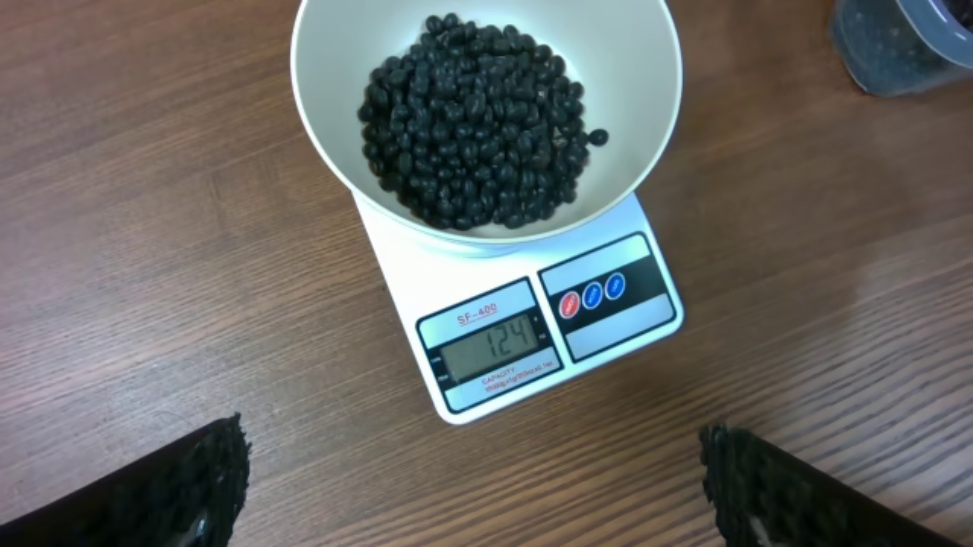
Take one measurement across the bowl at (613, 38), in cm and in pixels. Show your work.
True size ≈ 15.4 cm
Edges: (304, 122), (674, 122)
Apparent size = 674 − 304 = 370 px
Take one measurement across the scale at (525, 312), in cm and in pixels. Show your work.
True size ≈ 15.1 cm
Edges: (398, 313), (646, 219)
Apparent size = √((646 − 398)² + (313 − 219)²) = 265 px
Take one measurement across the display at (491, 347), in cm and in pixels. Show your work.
True size ≈ 5.2 cm
Edges: (446, 367), (532, 329)
Apparent size = √((532 − 446)² + (367 − 329)²) = 94 px
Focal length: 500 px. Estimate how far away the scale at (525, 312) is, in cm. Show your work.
Depth = focal length × true size / apparent size = 500 × 15.1 / 265 = 28.5 cm
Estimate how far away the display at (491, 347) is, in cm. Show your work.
Depth = focal length × true size / apparent size = 500 × 5.2 / 94 = 27.7 cm
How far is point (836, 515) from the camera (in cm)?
6.5
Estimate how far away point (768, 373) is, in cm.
29.8
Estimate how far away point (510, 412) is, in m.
0.28
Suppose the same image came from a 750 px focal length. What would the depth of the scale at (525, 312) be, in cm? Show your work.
Depth = focal length × true size / apparent size = 750 × 15.1 / 265 = 42.7 cm
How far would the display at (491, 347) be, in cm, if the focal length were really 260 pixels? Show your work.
Depth = focal length × true size / apparent size = 260 × 5.2 / 94 = 14.4 cm
